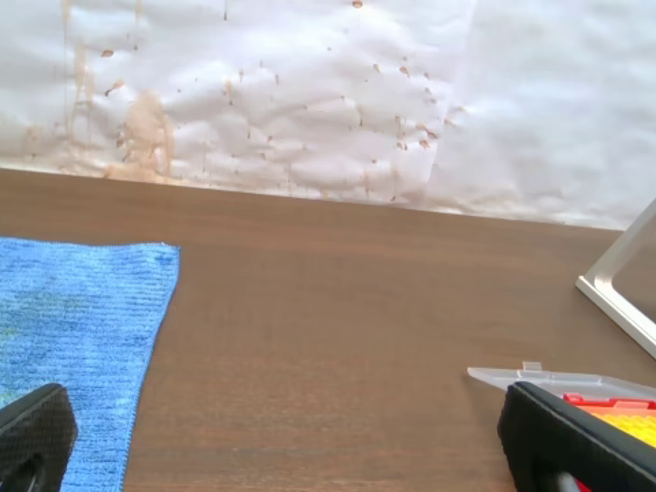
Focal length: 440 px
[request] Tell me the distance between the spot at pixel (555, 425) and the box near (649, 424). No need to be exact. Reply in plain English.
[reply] My estimate is 27 cm.
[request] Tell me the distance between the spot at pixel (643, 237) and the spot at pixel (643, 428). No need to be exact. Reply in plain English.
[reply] My estimate is 26 cm.
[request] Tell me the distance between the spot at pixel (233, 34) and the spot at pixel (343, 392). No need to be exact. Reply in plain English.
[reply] My estimate is 43 cm.
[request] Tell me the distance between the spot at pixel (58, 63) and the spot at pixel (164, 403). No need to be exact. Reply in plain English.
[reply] My estimate is 45 cm.
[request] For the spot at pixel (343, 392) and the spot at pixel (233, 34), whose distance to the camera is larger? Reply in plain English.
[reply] That would be the spot at pixel (233, 34).
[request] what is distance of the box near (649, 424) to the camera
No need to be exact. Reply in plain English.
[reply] Maybe 29 cm.
